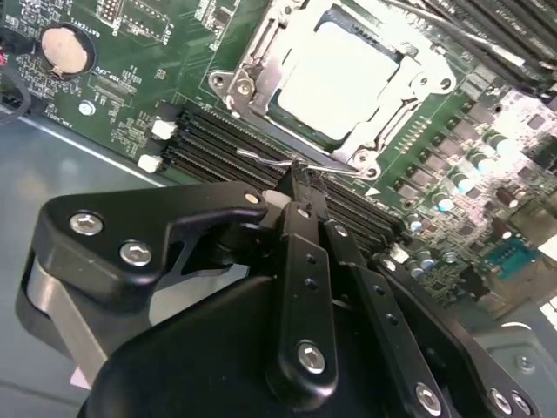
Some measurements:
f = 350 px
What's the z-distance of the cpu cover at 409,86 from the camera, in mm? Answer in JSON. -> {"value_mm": 162}
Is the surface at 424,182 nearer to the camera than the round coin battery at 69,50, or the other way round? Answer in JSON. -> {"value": "round coin battery at 69,50"}
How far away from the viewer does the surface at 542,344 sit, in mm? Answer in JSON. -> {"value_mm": 182}
